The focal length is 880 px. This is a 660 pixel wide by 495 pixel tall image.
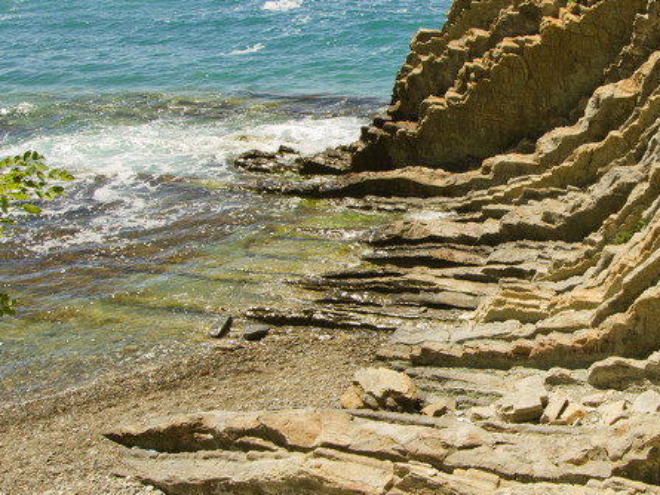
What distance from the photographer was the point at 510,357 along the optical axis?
729 inches

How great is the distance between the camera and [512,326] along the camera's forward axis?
1926 centimetres

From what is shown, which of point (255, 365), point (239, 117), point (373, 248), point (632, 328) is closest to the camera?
point (632, 328)

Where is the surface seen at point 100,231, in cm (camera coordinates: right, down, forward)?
(-798, -60, 3252)

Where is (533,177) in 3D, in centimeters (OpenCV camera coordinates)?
(618, -214, 2605)

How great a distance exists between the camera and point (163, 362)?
23.8m

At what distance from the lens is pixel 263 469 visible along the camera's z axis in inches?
618

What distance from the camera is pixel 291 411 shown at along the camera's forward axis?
17032 mm

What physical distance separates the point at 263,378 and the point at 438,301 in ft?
16.9

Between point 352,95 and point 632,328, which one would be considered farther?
point 352,95

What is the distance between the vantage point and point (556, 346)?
1763 centimetres

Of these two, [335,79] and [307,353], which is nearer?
[307,353]

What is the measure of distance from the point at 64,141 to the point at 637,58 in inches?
1120

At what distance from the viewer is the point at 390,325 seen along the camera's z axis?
2383cm

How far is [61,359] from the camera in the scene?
80.4ft

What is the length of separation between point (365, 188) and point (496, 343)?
14.5 metres

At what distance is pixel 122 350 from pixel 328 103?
83.9ft

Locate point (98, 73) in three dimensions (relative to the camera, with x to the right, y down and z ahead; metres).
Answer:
(-14.32, -11.05, 57.37)

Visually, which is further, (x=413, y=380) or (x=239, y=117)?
(x=239, y=117)

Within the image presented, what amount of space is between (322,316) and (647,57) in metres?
11.9

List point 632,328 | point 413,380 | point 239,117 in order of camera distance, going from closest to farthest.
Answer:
point 632,328
point 413,380
point 239,117

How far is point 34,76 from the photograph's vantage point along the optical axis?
5733cm

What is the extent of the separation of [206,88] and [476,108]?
2573 centimetres
